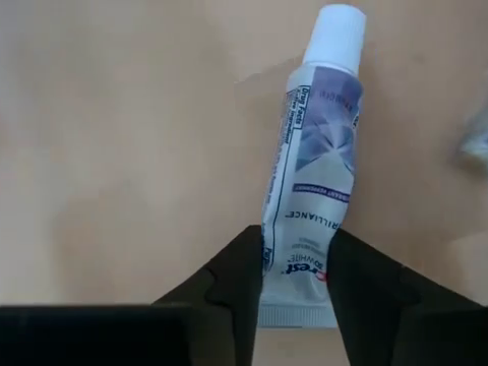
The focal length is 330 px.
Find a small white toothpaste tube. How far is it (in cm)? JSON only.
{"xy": [312, 181], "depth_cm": 9.4}
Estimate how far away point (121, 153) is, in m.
0.129
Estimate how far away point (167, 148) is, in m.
0.126
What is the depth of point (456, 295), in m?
0.062
